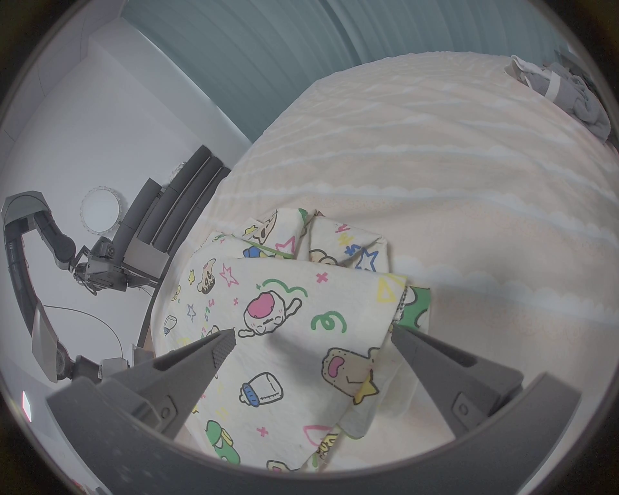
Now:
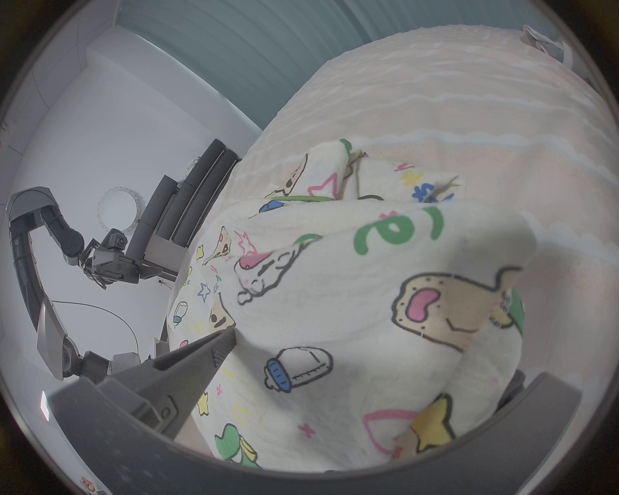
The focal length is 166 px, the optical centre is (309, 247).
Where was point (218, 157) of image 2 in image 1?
[203, 163]
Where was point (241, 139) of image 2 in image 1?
[228, 146]
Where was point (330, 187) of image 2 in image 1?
[290, 246]
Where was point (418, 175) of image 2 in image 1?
[350, 237]
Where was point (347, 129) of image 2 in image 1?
[317, 172]
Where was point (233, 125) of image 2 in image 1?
[221, 132]
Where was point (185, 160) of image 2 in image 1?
[170, 164]
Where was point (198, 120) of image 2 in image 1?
[187, 125]
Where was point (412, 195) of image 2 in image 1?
[345, 251]
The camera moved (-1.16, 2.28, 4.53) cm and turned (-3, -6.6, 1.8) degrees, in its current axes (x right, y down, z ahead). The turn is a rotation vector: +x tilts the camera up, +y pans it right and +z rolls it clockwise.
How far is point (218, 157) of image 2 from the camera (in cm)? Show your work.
Same point in image 1: (203, 163)
Lens distortion: too large to triangulate
Depth ≈ 158.1 cm
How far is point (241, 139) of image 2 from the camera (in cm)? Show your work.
Same point in image 1: (228, 146)
Lens distortion: too large to triangulate
Depth ≈ 170.5 cm
